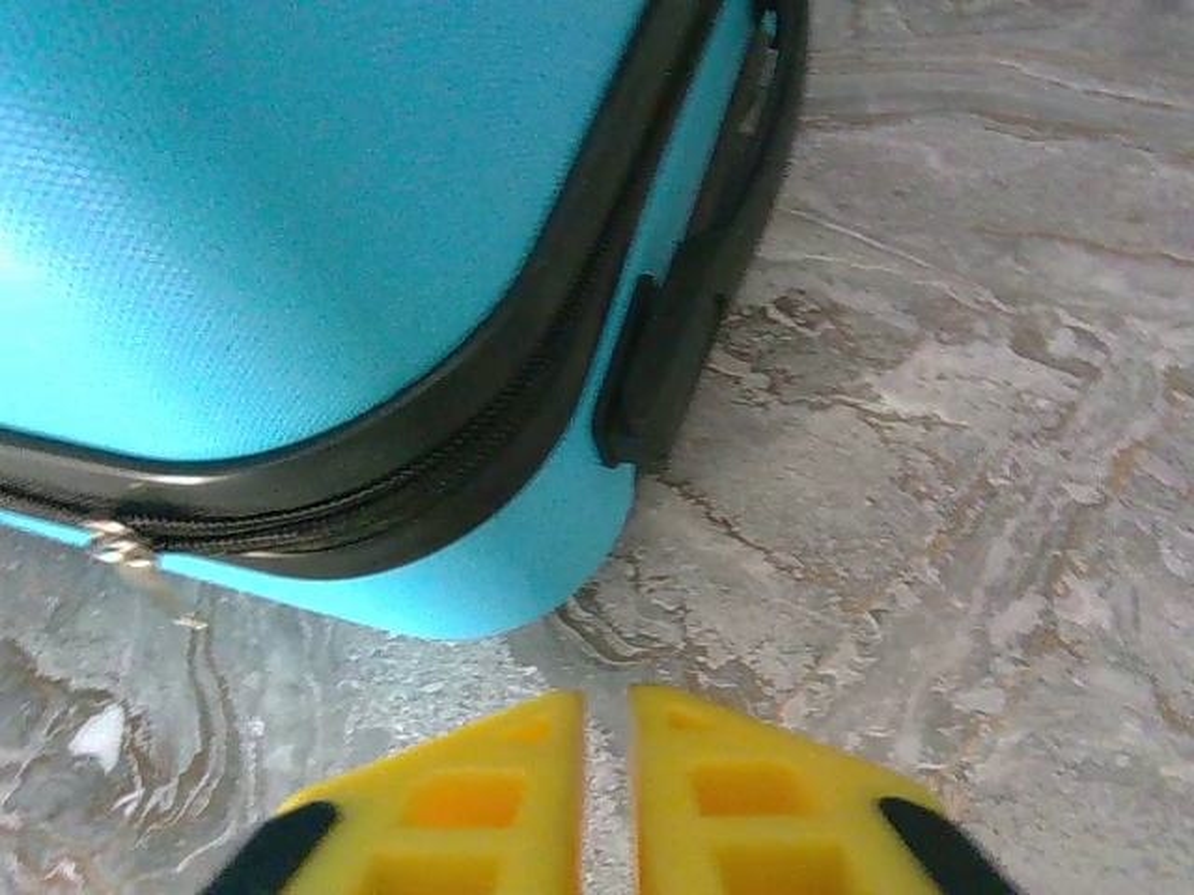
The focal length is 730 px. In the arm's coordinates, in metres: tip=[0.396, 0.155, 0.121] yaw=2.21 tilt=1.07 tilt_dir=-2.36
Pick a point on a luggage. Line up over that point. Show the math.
Luggage: at (370, 278)
Going straight down, the gripper lands at: (714, 830)
Error right in the picture: about -0.021 m
Error up in the picture: about 0.048 m
Picture right, in the arm's axes = (cos(yaw), sin(yaw)) = (cos(2.21), sin(2.21)) = (-0.597, 0.803)
Picture up, in the arm's axes = (-sin(yaw), cos(yaw)) = (-0.803, -0.597)
Move = error right * picture right + error up * picture up = -0.021 * (-0.597, 0.803) + 0.048 * (-0.803, -0.597) = (-0.026, -0.046) m
New position = tip + move = (0.396, 0.155) + (-0.026, -0.046) = (0.370, 0.109) m
Length of the move = sqrt((-0.026)^2 + (-0.046)^2) = 0.053 m
Lined up to begin with (within 0.02 m)? 0.053 >= 0.02, so no
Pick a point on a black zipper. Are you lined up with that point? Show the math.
Black zipper: at (392, 504)
Going straight down, the gripper lands at: (714, 830)
Error right in the picture: about -0.033 m
Error up in the picture: about 0.036 m
Picture right, in the arm's axes = (cos(yaw), sin(yaw)) = (cos(2.21), sin(2.21)) = (-0.597, 0.803)
Picture up, in the arm's axes = (-sin(yaw), cos(yaw)) = (-0.803, -0.597)
Move = error right * picture right + error up * picture up = -0.033 * (-0.597, 0.803) + 0.036 * (-0.803, -0.597) = (-0.009, -0.048) m
New position = tip + move = (0.396, 0.155) + (-0.009, -0.048) = (0.387, 0.107) m
Length of the move = sqrt((-0.009)^2 + (-0.048)^2) = 0.049 m
Lined up (within 0.02 m)? 0.049 >= 0.02, so no
